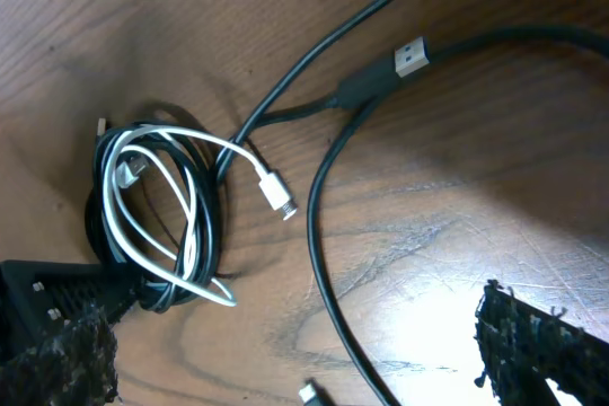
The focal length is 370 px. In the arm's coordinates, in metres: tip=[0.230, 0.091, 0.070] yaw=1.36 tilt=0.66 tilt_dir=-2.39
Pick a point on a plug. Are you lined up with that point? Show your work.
Plug: at (276, 192)
Where the gripper would land, going straight down: (383, 269)
Error right in the picture ≈ -0.055 m
Error up in the picture ≈ 0.033 m
Picture right, in the arm's axes = (cos(yaw), sin(yaw)) = (cos(1.36), sin(1.36)) = (0.209, 0.978)
Picture up, in the arm's axes = (-sin(yaw), cos(yaw)) = (-0.978, 0.209)
Move = error right × picture right + error up × picture up = -0.055 × (0.209, 0.978) + 0.033 × (-0.978, 0.209) = (-0.044, -0.047) m
Target = tip + move = (0.230, 0.091) + (-0.044, -0.047) = (0.186, 0.044) m
Distance to move = √((-0.044)² + (-0.047)²) = 0.064 m
Lined up (within 0.02 m)? 0.064 ≥ 0.02, so no
